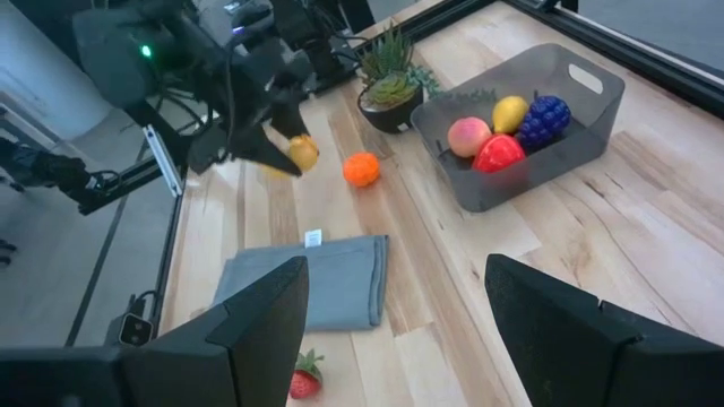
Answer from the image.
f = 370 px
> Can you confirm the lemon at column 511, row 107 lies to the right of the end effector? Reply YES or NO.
YES
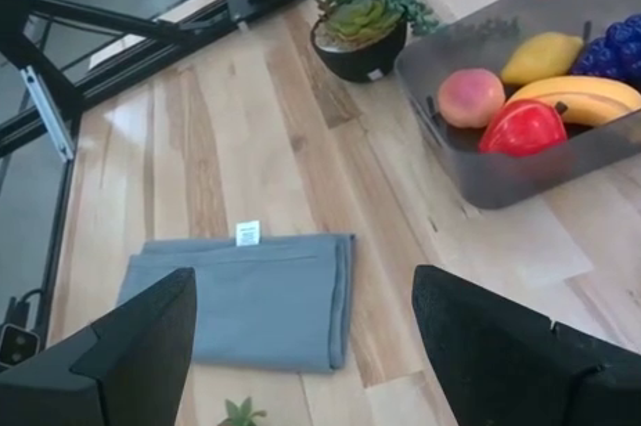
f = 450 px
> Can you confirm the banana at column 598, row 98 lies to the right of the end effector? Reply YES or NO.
YES
